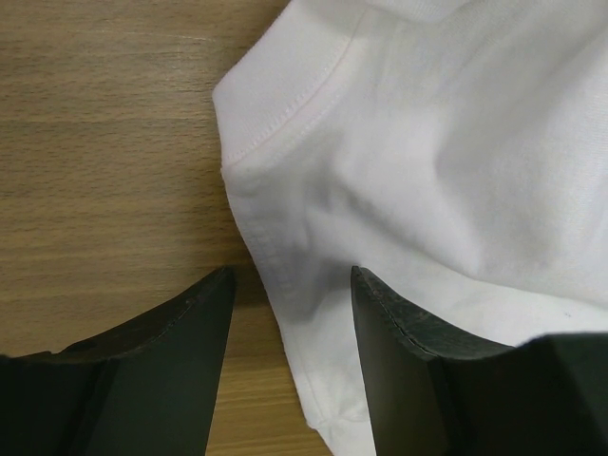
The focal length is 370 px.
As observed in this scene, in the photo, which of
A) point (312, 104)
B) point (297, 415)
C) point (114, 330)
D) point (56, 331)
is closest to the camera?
point (114, 330)

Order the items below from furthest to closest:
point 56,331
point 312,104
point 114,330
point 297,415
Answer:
point 297,415
point 56,331
point 312,104
point 114,330

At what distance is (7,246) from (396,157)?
0.151 metres

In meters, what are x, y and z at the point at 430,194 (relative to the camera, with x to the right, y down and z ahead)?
(0.047, -0.015, 0.141)

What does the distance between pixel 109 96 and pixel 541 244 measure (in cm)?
16.5

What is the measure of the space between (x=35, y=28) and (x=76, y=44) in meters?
0.012

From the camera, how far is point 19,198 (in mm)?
133

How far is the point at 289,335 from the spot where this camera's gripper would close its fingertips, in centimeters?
3.3

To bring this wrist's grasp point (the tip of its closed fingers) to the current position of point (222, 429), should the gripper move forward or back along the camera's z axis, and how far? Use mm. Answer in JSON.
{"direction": "forward", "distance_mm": 36}

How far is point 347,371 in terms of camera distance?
6.93 inches

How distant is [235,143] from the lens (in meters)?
0.131

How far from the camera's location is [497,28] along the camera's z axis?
0.125m

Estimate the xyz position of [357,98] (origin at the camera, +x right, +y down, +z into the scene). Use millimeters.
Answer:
(18, -47, 129)

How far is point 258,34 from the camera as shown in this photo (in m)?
0.122

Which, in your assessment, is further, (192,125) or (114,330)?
(192,125)

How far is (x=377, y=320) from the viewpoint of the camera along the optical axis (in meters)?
0.098

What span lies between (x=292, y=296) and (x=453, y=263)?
6.8 cm

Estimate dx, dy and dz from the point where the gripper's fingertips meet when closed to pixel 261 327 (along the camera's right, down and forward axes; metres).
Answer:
(-0.014, 0.025, 0.015)

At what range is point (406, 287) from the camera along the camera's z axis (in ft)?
0.523

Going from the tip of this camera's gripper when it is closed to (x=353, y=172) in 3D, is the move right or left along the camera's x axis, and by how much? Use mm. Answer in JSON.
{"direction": "right", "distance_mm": 23}

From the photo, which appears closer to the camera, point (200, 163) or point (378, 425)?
point (378, 425)

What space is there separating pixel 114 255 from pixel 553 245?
6.69 inches

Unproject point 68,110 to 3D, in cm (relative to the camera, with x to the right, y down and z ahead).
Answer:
(-8.0, -4.1, 12.4)

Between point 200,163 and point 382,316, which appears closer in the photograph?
point 382,316

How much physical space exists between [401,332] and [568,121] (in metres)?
0.103

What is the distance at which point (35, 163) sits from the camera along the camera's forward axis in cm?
12.9

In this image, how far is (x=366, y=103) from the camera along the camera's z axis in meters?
0.130
